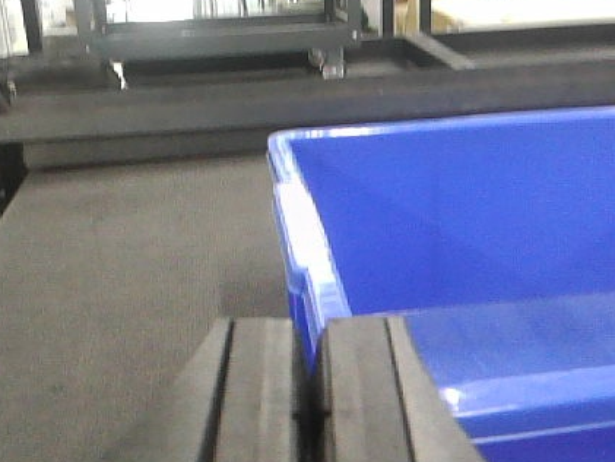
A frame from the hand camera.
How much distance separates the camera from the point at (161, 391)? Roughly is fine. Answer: Approx. 0.56 m
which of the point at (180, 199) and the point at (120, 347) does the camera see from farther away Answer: The point at (180, 199)
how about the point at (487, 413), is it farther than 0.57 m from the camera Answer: No
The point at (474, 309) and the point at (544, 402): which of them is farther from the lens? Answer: The point at (474, 309)
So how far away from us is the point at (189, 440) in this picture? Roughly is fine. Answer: Approx. 0.09 m
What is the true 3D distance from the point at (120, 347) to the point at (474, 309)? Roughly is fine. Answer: Approx. 0.30 m
